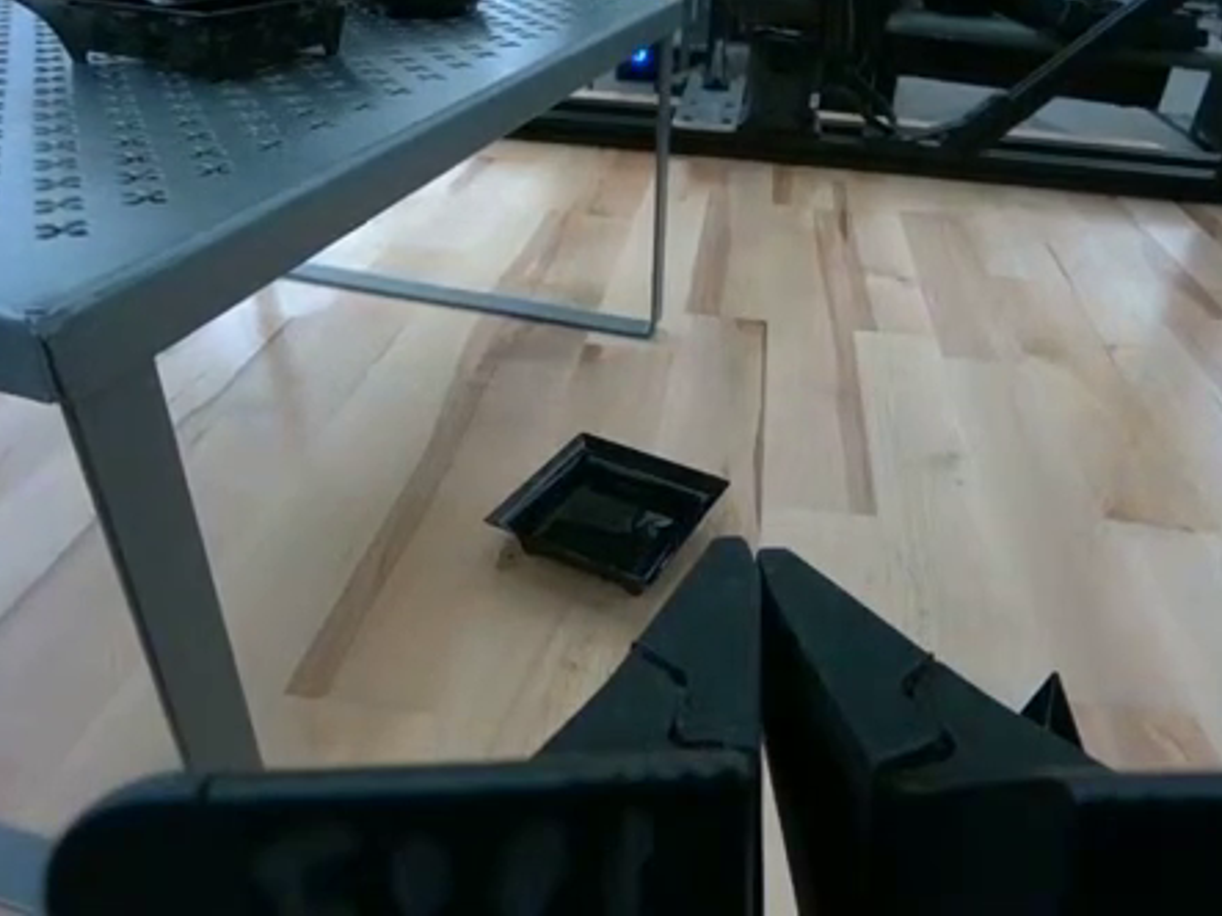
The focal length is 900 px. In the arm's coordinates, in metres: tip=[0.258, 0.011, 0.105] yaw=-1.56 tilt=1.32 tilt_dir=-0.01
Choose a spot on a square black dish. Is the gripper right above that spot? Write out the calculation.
Square black dish: at (605, 511)
Going straight down, the gripper lands: below the image
Error right in the image ≈ -0.031 m
Error up in the image ≈ 0.169 m
Image right, in the arm's axes = (cos(yaw), sin(yaw)) = (cos(-1.56), sin(-1.56)) = (0.011, -1.000)
Image up, in the arm's axes = (-sin(yaw), cos(yaw)) = (1.000, 0.011)
Move = error right × image right + error up × image up = -0.031 × (0.011, -1.000) + 0.169 × (1.000, 0.011) = (0.169, 0.033) m
New position = tip + move = (0.258, 0.011) + (0.169, 0.033) = (0.427, 0.044) m
Distance to move = √(0.169² + 0.033²) = 0.172 m
Lined up (within 0.02 m)? 0.172 ≥ 0.02, so no
